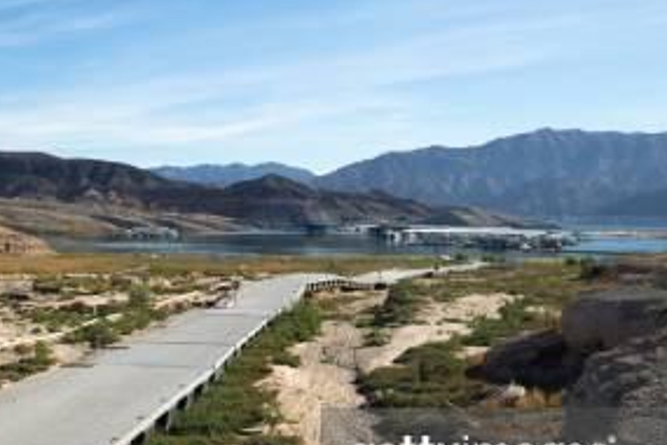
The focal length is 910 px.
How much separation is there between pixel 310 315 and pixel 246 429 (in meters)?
15.2

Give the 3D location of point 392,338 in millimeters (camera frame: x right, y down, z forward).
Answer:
(1527, 3131, 24596)

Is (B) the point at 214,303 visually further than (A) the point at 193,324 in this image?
Yes

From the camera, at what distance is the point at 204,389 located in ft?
51.8

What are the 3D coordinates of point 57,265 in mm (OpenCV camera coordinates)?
(-18971, 2901, 60445)

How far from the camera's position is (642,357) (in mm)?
13181

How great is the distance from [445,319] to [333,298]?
9.05 meters

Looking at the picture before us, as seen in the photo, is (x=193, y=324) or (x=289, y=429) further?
(x=193, y=324)

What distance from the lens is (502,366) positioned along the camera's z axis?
18.6m

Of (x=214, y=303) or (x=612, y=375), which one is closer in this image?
(x=612, y=375)

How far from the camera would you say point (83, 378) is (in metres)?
14.7

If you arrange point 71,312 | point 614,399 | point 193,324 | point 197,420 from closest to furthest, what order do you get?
point 614,399 → point 197,420 → point 193,324 → point 71,312

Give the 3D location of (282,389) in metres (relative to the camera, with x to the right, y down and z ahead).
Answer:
(-0.96, 3.13, 16.77)

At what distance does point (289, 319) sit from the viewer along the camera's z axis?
27.0m

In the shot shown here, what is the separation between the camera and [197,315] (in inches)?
1032

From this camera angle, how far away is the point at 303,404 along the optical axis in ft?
52.0

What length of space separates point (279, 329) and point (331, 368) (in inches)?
204

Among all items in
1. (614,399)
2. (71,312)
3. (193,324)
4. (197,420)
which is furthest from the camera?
(71,312)

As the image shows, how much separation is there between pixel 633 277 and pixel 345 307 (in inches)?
385

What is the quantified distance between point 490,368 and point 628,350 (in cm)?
428

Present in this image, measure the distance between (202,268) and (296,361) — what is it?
40.2m

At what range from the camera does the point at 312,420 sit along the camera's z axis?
14.6 m

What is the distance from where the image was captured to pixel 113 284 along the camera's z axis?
41064 millimetres
